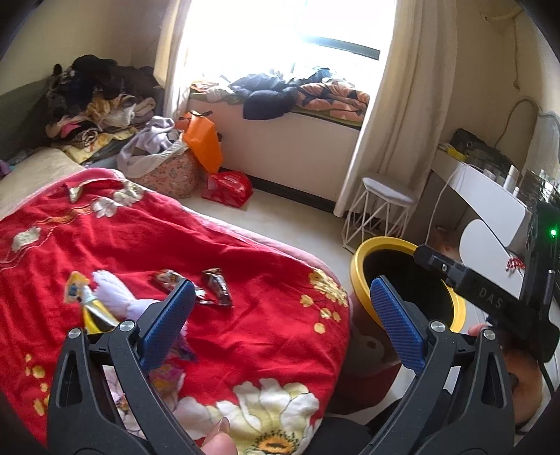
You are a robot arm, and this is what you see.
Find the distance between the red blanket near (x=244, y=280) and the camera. 30.1 centimetres
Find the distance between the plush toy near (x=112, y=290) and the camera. 19.4 centimetres
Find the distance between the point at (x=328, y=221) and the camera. 149.5 centimetres
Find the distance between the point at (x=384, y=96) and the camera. 92.1 centimetres
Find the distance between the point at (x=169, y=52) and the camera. 113.8 centimetres
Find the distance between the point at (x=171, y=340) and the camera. 8.0 centimetres
